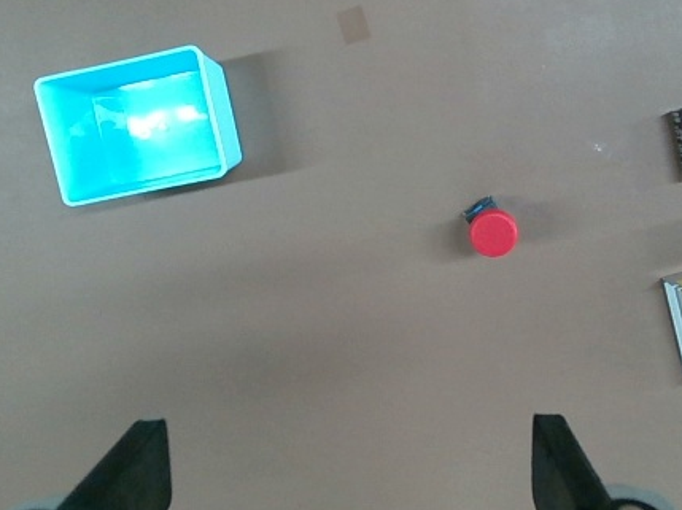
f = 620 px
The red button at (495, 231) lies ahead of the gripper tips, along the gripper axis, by three hundred thirty-one millimetres.
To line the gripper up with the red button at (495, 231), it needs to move ninety-one millimetres right.
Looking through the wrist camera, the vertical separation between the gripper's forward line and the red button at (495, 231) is eight millimetres up.
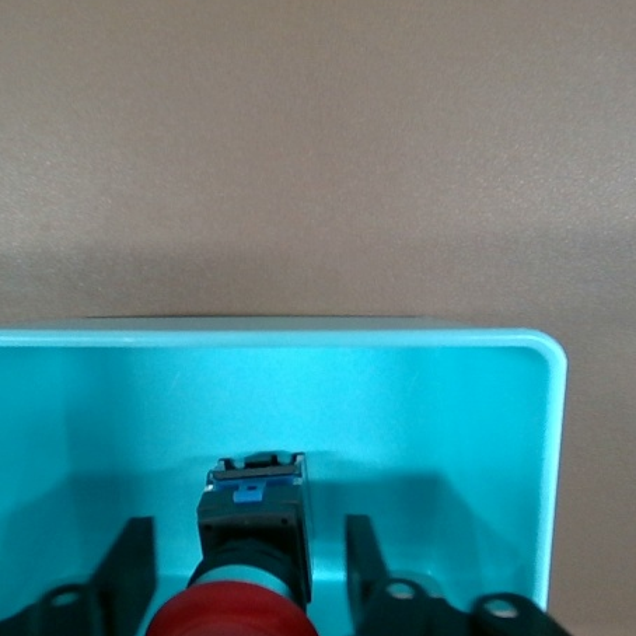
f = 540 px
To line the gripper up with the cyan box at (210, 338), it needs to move five millimetres left.
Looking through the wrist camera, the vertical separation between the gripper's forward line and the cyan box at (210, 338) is sixty-seven millimetres up.
